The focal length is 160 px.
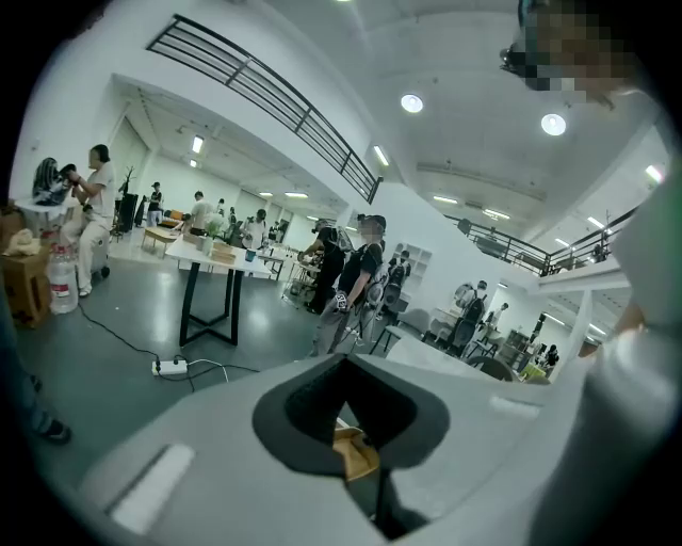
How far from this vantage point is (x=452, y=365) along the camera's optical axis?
2.369 ft

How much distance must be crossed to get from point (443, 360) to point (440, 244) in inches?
132.41

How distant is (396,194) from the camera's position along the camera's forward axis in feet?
13.507

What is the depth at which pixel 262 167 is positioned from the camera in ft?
10.881

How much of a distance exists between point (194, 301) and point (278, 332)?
1018 millimetres

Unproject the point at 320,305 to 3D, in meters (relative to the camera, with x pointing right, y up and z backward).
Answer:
(-0.344, -0.467, -2.458)

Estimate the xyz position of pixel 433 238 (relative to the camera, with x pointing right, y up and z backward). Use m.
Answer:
(2.149, 0.881, -3.483)

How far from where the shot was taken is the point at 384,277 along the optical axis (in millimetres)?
1308

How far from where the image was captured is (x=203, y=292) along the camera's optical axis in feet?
5.311

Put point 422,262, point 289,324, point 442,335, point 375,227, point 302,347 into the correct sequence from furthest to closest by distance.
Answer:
point 422,262
point 442,335
point 289,324
point 302,347
point 375,227

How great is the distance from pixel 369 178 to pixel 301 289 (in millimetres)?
3789

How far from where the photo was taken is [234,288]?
1.069m

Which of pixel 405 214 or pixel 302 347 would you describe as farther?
pixel 405 214

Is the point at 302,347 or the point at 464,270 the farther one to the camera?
the point at 464,270

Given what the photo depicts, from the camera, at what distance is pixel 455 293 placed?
10.121 feet

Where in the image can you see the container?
(354, 453)

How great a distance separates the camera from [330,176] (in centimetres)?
322.0

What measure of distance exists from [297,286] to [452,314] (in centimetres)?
324.8
